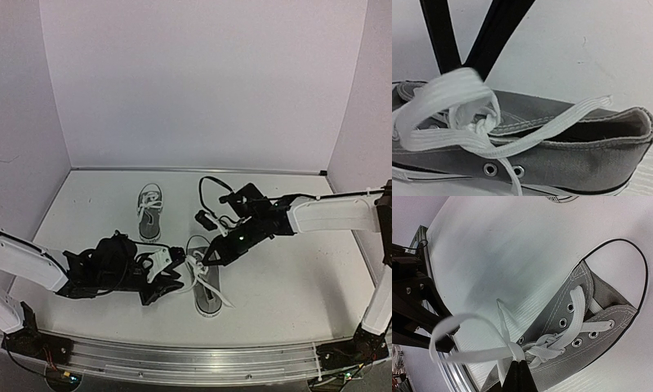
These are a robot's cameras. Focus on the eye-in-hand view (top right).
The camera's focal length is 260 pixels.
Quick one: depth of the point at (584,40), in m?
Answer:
0.273
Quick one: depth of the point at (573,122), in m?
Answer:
0.152
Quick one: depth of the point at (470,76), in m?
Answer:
0.125
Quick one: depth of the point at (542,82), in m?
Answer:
0.245
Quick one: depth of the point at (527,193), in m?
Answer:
0.188
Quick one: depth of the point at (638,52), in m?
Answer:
0.257
